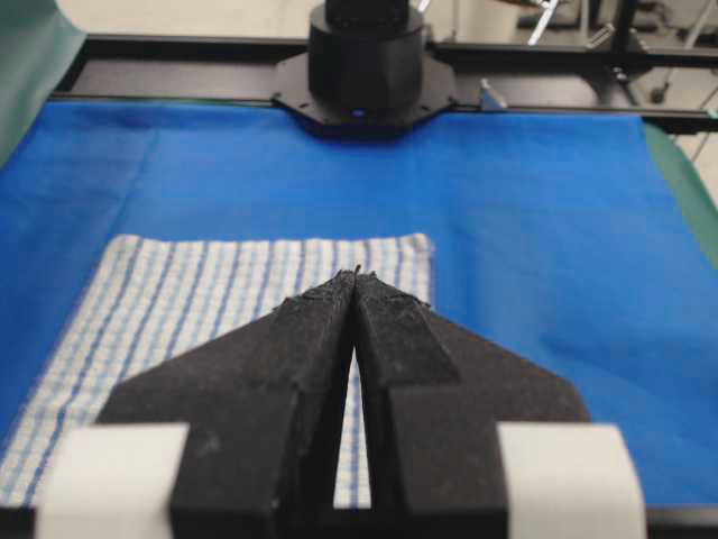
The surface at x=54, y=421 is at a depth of 95 mm.
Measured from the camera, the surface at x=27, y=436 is 90 mm away.
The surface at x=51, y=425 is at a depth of 95 mm.
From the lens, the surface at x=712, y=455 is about 87 mm away.
